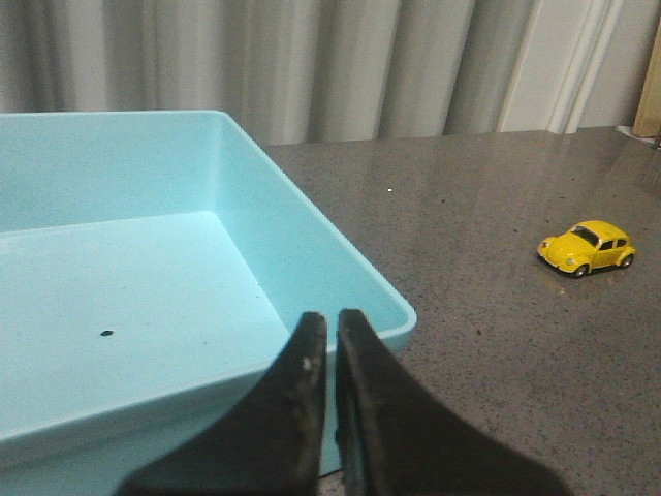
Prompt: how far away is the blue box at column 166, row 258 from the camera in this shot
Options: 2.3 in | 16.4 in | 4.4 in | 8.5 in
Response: 16.4 in

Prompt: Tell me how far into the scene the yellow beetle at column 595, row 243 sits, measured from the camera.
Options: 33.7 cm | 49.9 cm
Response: 49.9 cm

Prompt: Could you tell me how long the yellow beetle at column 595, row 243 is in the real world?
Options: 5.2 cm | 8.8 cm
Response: 8.8 cm

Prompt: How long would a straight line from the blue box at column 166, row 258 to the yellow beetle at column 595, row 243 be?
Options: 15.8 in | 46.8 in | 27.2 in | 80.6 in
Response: 15.8 in

